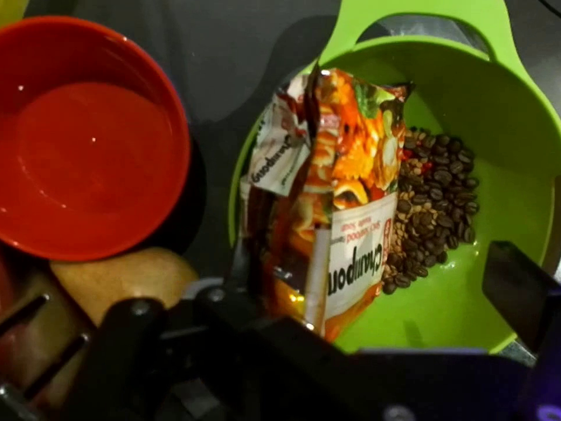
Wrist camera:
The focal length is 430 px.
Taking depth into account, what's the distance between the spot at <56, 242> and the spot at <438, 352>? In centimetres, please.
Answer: about 24.7 cm
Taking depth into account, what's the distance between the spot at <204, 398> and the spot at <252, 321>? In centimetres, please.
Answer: about 26.8 cm
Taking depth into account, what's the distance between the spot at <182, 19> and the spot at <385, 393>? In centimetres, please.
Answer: about 28.3 cm
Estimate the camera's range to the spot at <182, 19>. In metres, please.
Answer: about 0.291 m
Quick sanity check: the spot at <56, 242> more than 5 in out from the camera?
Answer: yes
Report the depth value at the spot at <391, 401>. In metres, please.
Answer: about 0.071 m
